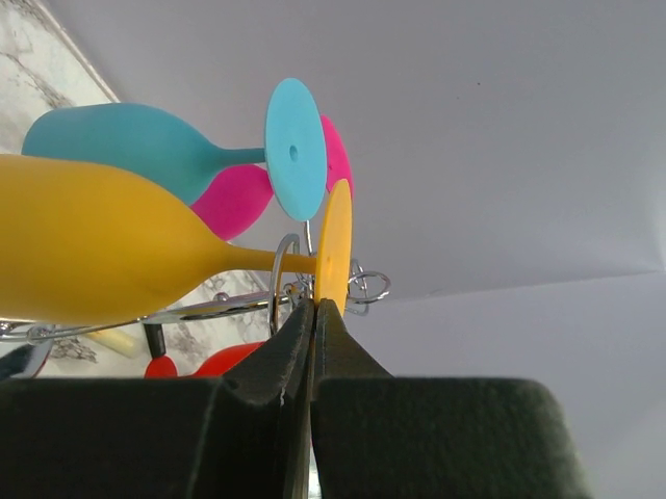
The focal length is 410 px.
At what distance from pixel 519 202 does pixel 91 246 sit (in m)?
0.74

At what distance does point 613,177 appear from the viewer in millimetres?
668

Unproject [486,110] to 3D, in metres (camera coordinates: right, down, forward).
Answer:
(0.208, -0.200, 0.562)

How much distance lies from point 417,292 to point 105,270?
3.190ft

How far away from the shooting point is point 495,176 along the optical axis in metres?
0.67

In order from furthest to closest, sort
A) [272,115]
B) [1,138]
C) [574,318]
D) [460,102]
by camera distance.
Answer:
[574,318], [460,102], [1,138], [272,115]

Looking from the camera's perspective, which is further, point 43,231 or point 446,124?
point 446,124

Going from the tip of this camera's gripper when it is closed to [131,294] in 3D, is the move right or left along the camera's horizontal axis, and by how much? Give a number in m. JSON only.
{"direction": "left", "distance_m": 0.057}

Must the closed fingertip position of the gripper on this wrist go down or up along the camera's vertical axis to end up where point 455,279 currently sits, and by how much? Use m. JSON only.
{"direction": "down", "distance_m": 0.040}

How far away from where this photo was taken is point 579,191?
0.70 m

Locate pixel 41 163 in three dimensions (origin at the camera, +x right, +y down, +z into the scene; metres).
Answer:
(-0.090, -0.028, 0.123)

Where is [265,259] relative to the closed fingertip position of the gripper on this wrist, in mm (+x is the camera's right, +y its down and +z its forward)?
(-19, -17, 2)

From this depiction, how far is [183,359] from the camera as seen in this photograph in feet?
2.13

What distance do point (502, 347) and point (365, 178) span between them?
21.93 inches

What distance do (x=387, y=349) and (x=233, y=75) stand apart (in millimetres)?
732

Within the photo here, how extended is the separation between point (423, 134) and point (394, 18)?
176 mm

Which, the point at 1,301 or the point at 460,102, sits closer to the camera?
the point at 1,301

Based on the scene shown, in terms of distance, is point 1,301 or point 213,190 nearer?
point 1,301

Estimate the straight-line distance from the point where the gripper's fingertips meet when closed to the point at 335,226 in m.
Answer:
0.03

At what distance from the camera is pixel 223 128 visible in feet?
2.04

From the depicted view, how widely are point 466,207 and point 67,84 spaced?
0.64 m

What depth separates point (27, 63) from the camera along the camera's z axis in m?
0.45

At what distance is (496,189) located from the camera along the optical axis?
703 millimetres

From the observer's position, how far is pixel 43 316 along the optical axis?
125 mm

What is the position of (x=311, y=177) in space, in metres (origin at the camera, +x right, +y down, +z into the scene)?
(-0.015, -0.045, 0.240)

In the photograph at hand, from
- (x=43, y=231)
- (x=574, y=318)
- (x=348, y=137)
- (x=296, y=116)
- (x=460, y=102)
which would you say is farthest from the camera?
(x=574, y=318)

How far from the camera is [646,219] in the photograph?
0.77 m
